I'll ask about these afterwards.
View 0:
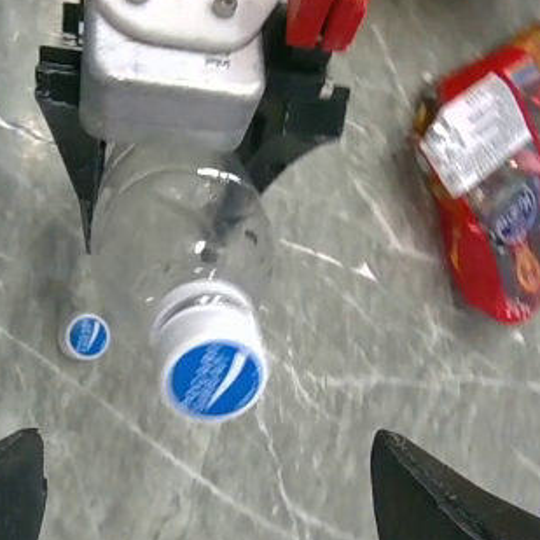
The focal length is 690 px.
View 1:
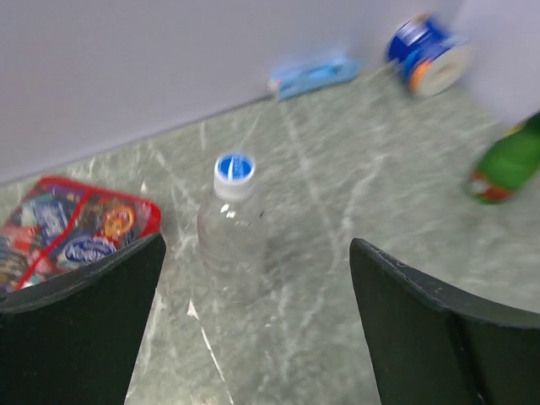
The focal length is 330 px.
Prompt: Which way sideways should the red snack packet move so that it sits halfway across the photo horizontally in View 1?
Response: Right.

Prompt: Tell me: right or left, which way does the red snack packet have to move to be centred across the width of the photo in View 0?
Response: Left.

